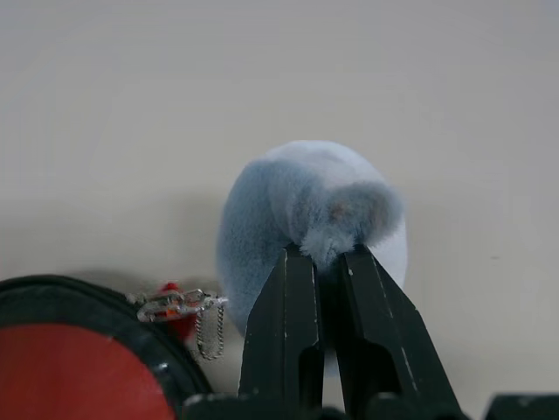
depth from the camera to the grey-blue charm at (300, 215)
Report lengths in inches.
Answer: 3.3 in.
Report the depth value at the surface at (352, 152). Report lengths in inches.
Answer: 4.7 in.
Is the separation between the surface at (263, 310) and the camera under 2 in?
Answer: Nope.
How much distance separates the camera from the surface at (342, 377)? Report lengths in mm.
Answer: 73 mm.
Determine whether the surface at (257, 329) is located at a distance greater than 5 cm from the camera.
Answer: Yep.
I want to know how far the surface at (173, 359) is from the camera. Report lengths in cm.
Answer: 14.6 cm.
